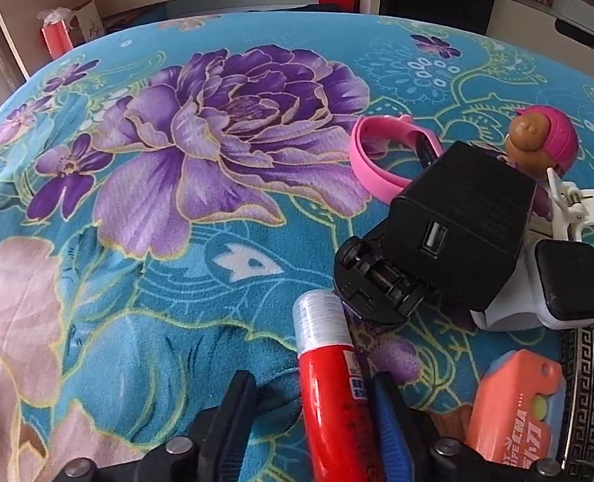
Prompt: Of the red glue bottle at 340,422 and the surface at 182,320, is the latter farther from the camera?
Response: Yes

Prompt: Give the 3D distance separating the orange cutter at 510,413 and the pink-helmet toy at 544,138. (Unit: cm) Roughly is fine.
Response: Around 12cm, point to point.

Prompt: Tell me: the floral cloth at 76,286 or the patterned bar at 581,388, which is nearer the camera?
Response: The patterned bar, it seems.

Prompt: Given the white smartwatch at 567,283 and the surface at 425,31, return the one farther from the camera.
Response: The surface at 425,31 is farther.

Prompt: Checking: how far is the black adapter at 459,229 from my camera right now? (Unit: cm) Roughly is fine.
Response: I'd say 9cm.

